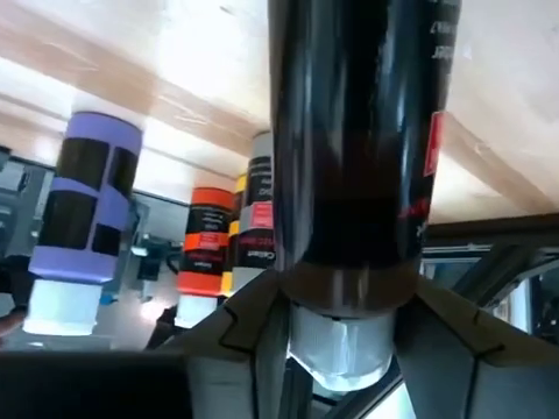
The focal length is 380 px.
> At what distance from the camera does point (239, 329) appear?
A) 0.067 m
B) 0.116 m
A
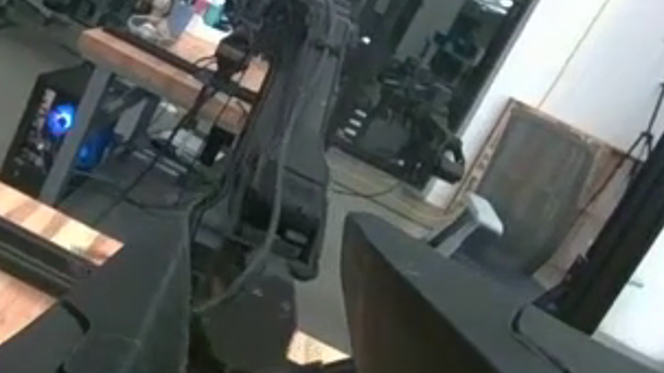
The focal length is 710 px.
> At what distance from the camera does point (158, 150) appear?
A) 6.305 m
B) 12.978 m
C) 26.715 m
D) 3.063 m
D
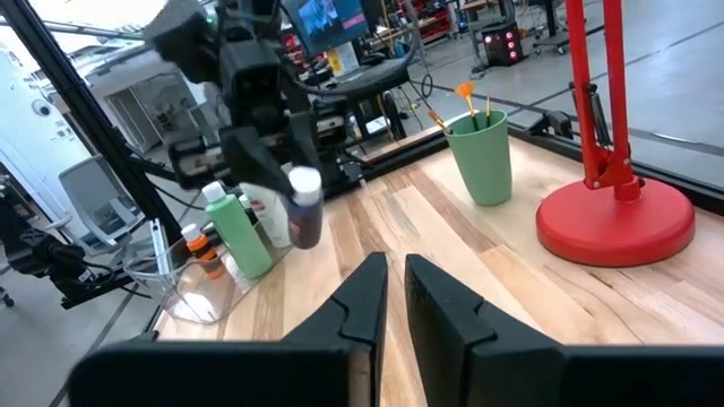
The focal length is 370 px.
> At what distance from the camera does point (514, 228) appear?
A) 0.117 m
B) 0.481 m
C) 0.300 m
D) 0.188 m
B
